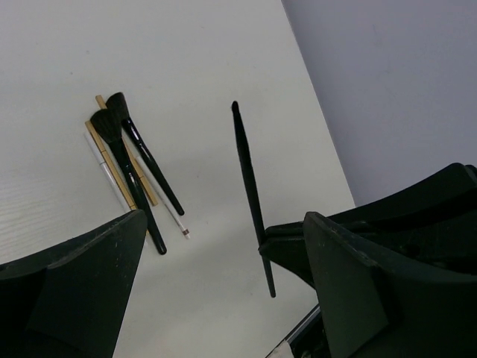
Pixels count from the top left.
Query: How far does the camera sit from the slim black brush near (116, 102)?
Result: 0.355 m
Query: how far is the slim black brush near (116, 102) off the gripper centerline, left or right?
Result: 0.141 m to the left
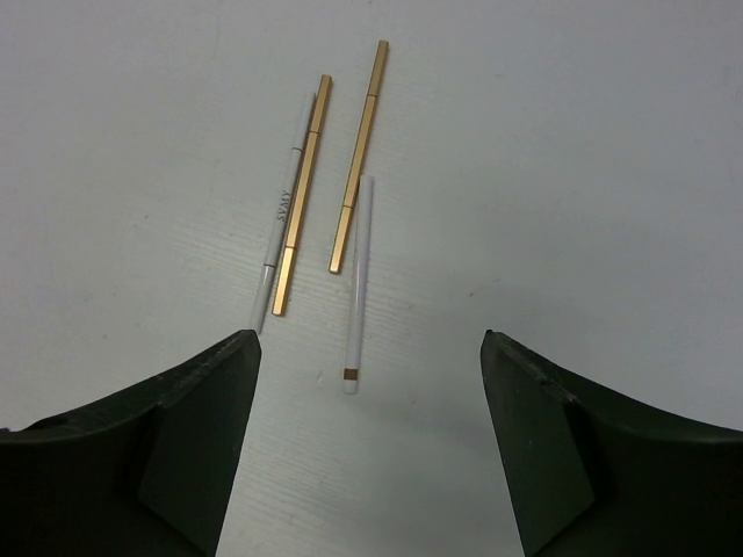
Query: How far does the camera sit from the white pencil near (367, 182)?
Result: 0.272 m
Query: how far is the white pencil near (367, 182) off the gripper centerline, left or right?
Result: 0.001 m to the left
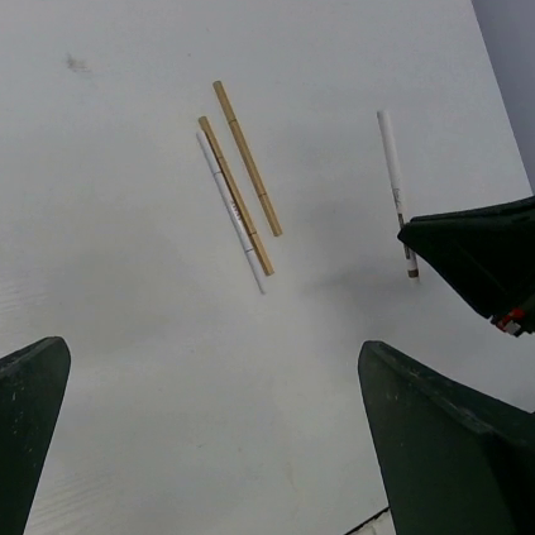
Query: How far does the camera sit from the white stick near (232, 208)?
Result: 0.433 m
Query: how far is the white stick near (232, 208) off the gripper centerline, left or right?
Result: 0.005 m to the right
